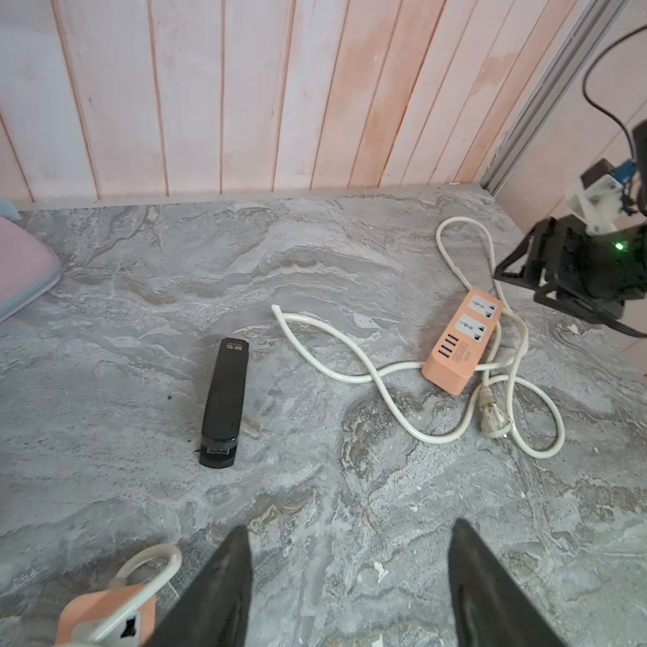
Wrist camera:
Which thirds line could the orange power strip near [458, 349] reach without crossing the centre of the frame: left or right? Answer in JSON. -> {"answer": "right"}
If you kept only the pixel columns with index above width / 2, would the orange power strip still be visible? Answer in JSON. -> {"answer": "yes"}
